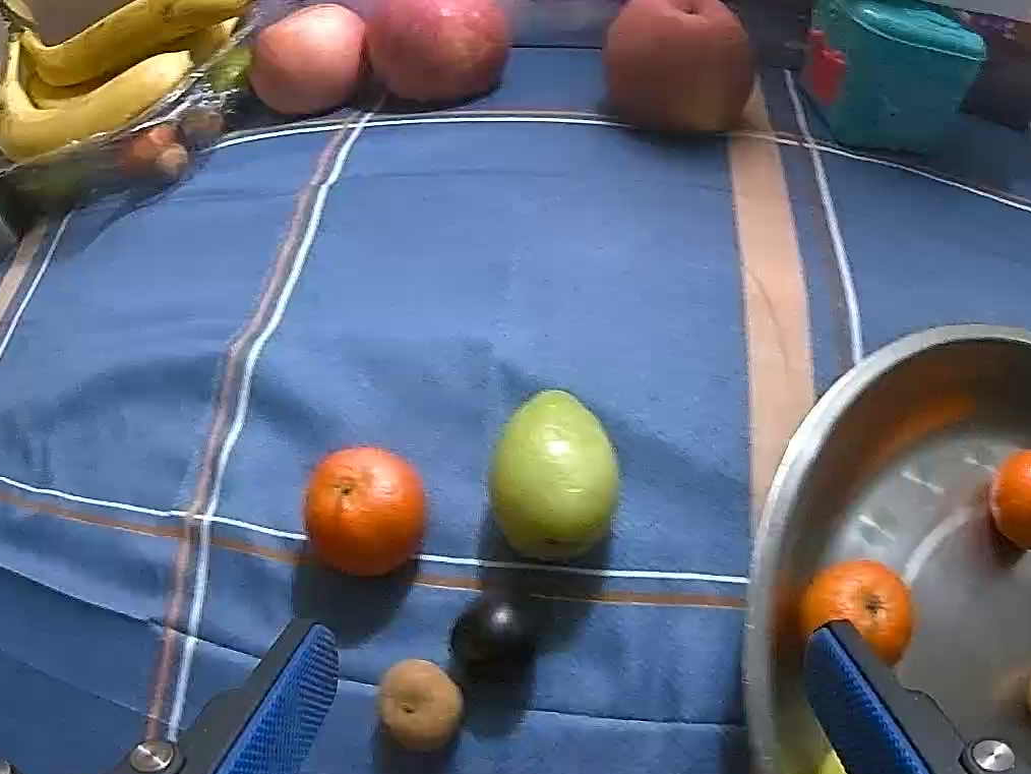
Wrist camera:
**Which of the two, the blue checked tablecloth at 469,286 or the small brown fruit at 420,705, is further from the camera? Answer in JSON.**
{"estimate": "blue checked tablecloth"}

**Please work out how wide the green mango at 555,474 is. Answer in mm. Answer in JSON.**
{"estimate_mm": 37}

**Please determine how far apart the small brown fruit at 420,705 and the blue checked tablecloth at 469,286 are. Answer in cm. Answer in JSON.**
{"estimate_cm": 15.6}

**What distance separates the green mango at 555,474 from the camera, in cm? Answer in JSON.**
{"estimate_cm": 17.1}

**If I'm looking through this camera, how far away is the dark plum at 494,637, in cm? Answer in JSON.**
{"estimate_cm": 16.6}

